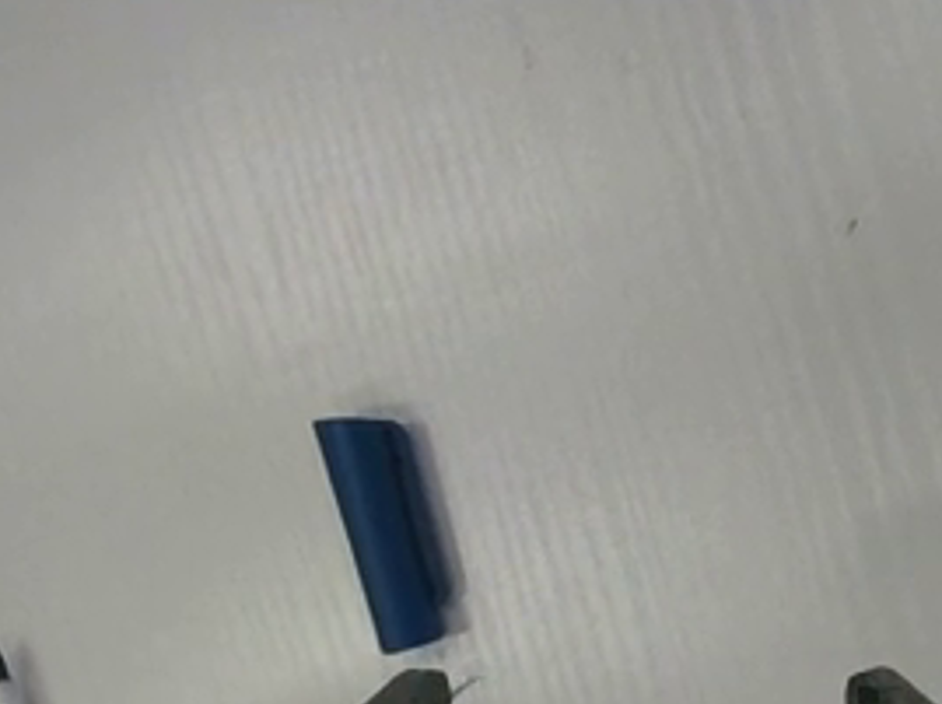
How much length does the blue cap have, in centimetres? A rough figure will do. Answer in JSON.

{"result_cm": 4}

